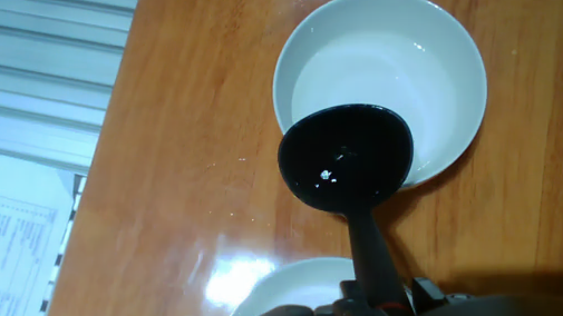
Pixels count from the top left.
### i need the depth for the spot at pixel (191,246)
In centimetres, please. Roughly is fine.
49 centimetres, roughly.

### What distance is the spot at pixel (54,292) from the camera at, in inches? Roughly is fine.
Somewhere near 19 inches.

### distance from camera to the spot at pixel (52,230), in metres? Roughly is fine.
It's roughly 0.50 metres from the lens.

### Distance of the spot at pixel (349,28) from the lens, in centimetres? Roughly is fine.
It's roughly 49 centimetres from the lens.

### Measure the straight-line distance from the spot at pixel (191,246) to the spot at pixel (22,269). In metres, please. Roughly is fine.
Roughly 0.17 metres in a straight line.

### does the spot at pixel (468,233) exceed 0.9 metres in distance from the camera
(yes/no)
No

